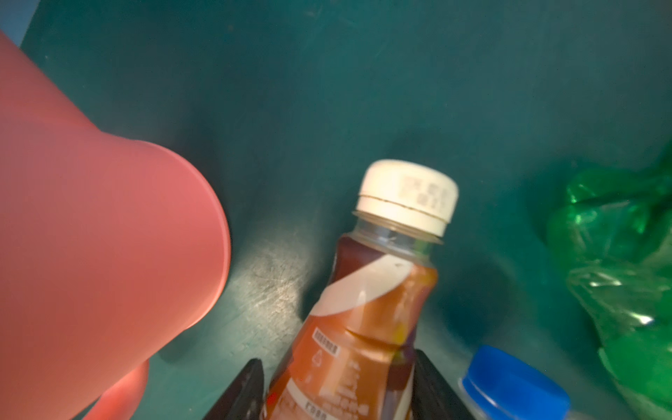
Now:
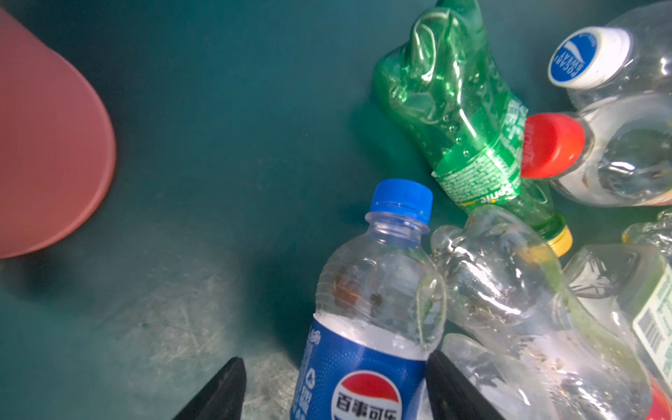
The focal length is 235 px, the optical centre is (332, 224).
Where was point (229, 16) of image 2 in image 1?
[347, 111]
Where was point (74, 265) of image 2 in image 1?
[195, 342]
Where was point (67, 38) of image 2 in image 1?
[199, 146]
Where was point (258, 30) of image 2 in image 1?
[378, 127]
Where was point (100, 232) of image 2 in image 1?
[214, 321]
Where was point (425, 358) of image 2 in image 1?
moved
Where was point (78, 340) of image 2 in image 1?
[195, 396]
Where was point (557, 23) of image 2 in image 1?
out of view
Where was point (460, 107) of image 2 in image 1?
moved
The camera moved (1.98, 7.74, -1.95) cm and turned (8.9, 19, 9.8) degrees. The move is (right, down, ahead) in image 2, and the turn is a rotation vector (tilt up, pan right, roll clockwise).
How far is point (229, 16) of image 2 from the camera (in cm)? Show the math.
In image 1: (347, 111)
Lens distortion: small, but non-square pixels can throw off triangulation
Depth by eye ≈ 12.8 cm
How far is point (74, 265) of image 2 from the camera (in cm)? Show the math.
In image 1: (195, 342)
Lens distortion: small, but non-square pixels can throw off triangulation
Depth by eye ≈ 11.0 cm
